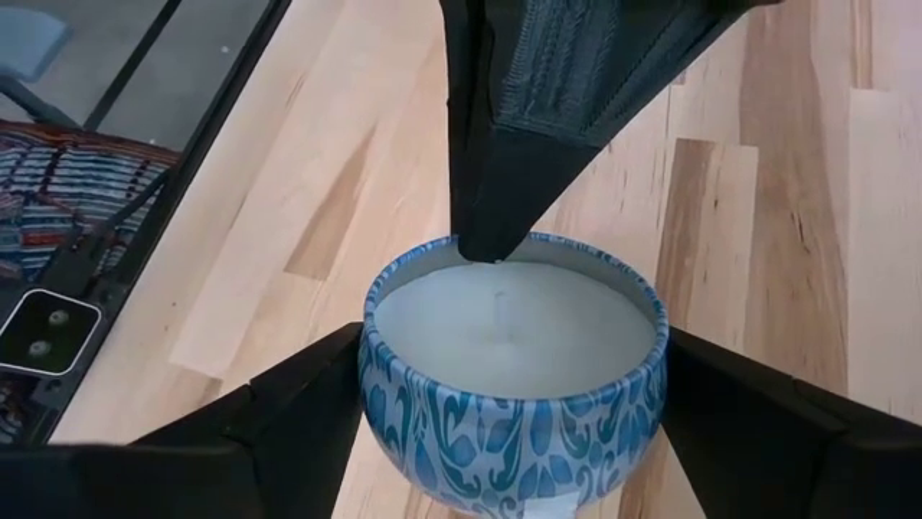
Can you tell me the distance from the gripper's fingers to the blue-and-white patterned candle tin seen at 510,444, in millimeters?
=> 37 mm in a straight line.
